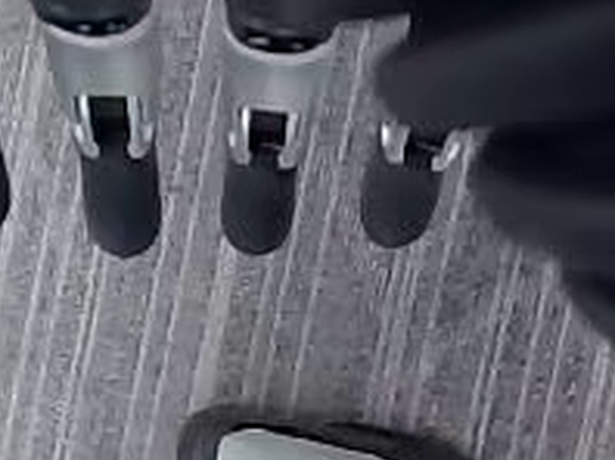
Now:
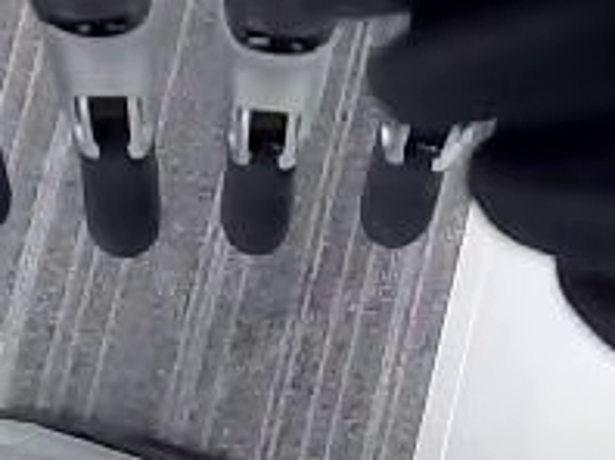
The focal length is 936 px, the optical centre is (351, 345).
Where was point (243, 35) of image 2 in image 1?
on the gripper
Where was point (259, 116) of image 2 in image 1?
on the gripper
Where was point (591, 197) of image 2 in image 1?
on the gripper
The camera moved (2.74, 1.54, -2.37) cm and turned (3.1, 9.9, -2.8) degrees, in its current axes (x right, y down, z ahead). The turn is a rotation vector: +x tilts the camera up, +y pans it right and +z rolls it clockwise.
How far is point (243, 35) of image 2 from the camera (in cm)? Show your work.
In image 1: it moves with the camera, so can't triangulate
Depth by eye: about 15.4 cm
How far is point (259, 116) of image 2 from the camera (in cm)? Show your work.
In image 1: it moves with the camera, so can't triangulate
Depth by eye: about 17.6 cm
